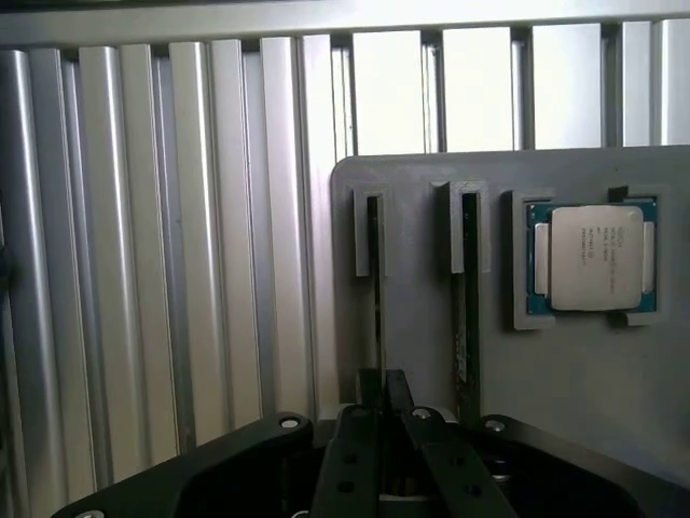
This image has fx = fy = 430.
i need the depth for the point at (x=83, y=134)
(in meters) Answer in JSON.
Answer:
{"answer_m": 0.191}
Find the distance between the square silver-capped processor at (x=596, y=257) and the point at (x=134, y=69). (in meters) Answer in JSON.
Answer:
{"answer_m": 0.212}
